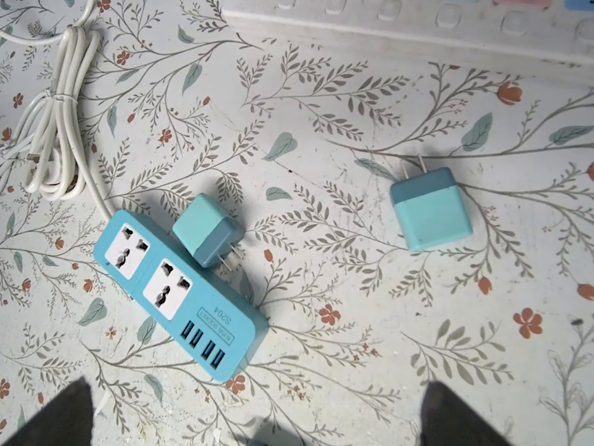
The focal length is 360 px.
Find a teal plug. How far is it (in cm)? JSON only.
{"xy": [424, 197], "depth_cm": 24.4}
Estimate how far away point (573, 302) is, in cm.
23.0
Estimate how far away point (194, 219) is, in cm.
29.5
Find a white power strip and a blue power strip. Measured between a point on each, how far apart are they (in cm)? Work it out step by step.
White power strip: pixel (543, 11), depth ≈ 24.0 cm
Blue power strip: pixel (195, 306), depth ≈ 27.7 cm
Difference across the image ≈ 30.7 cm
Depth difference = 27.7 - 24.0 = 3.7 cm
Distance = sqrt(difference across the image^2 + depth difference^2) = sqrt(30.7^2 + 3.7^2) = 30.9 cm
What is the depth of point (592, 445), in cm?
21.4
